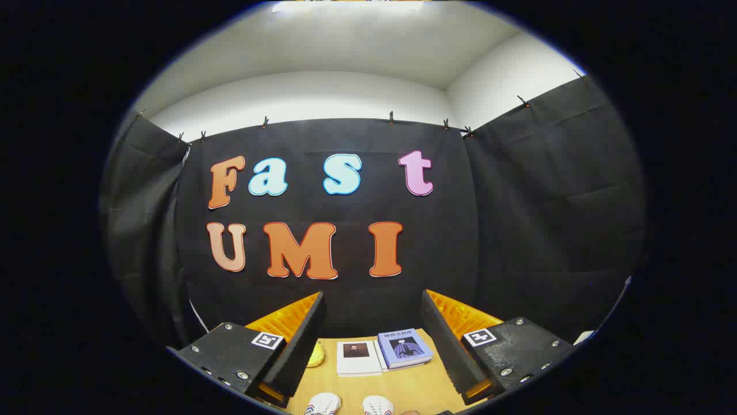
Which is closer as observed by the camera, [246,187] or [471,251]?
[246,187]

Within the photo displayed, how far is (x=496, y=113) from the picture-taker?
4.067 feet

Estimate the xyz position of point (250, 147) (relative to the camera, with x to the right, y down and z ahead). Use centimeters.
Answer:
(-71.8, -45.4, 86.1)

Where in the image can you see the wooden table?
(414, 386)

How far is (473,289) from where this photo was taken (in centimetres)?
90.9

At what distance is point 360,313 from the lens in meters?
0.813

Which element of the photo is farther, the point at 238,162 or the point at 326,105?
the point at 326,105

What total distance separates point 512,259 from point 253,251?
1.307 meters

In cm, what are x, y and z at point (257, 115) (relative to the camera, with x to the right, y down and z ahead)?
(-110.5, -108.5, 129.3)

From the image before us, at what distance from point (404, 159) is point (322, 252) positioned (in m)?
0.690

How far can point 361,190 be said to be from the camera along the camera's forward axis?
91.1 cm

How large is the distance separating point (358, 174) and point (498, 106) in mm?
1611

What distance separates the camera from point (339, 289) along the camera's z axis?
821 millimetres

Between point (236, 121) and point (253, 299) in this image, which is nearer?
point (253, 299)

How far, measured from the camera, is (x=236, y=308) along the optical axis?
0.708 metres

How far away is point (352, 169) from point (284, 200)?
0.382 metres

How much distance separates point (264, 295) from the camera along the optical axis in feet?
2.479

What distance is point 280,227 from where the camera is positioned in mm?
819
